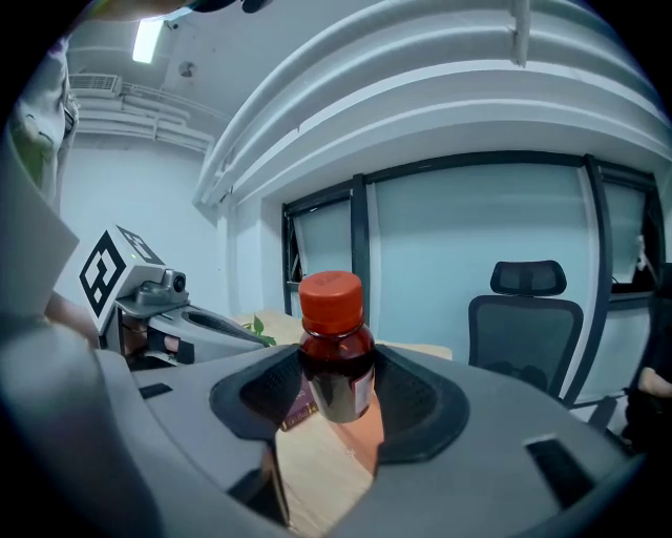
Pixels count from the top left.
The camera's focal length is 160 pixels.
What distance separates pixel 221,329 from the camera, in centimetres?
14.5 centimetres
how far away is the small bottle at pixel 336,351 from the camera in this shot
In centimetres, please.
7.7 centimetres
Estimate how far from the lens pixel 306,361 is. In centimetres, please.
8.6 centimetres
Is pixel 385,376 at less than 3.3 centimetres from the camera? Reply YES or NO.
NO
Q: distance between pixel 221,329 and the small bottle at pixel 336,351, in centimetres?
14.7 centimetres
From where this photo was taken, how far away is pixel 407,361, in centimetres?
6.5 centimetres
